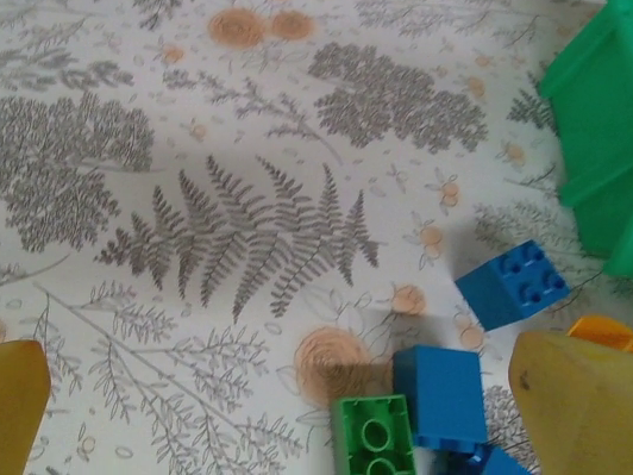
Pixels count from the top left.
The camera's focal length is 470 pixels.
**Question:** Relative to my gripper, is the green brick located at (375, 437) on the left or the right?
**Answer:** Right.

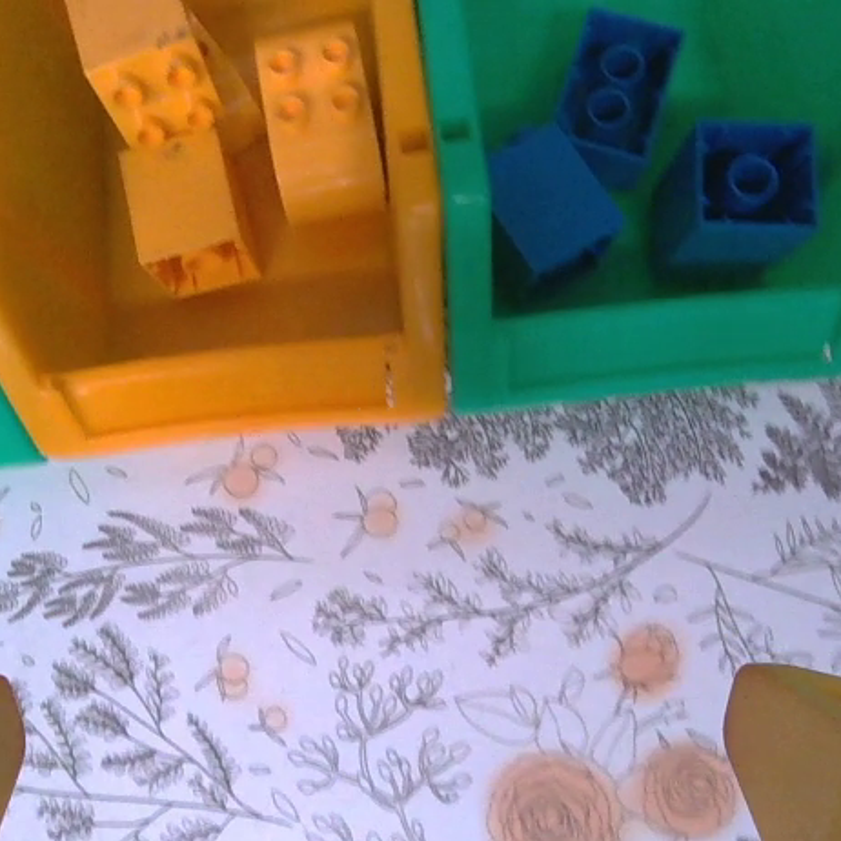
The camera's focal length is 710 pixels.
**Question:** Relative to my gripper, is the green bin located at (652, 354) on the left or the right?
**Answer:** Right.

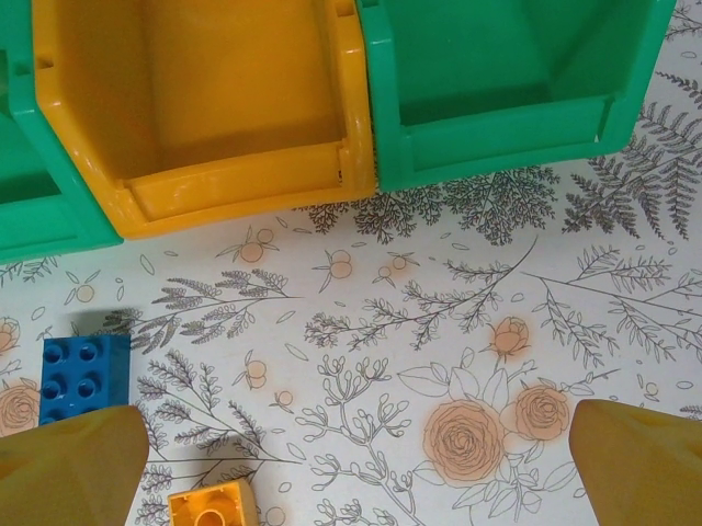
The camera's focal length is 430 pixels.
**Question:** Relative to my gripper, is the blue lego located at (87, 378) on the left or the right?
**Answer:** Left.

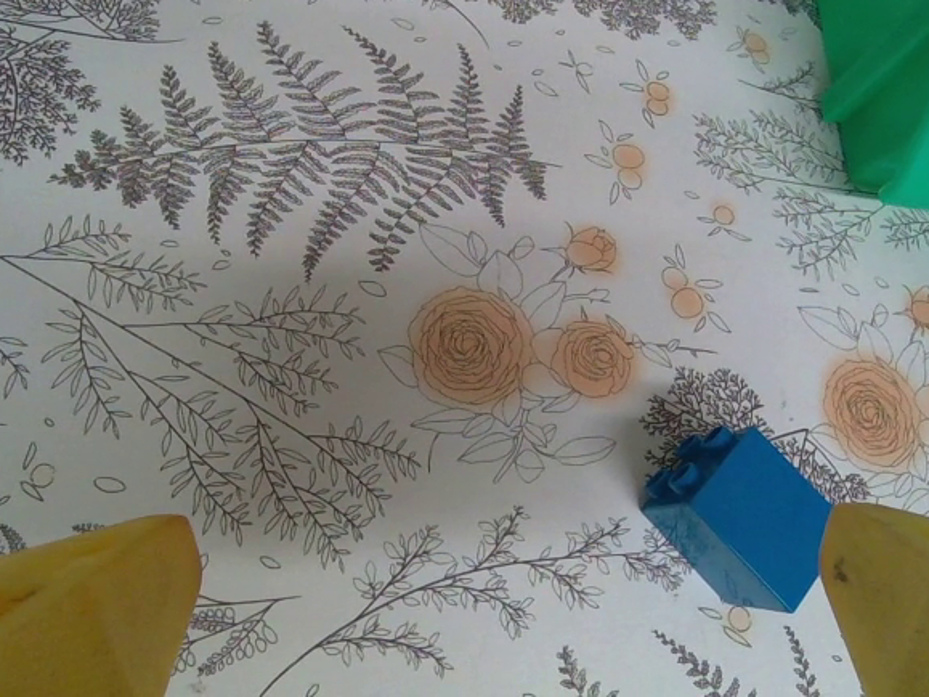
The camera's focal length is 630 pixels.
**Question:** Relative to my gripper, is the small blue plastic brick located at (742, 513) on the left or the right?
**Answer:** Right.

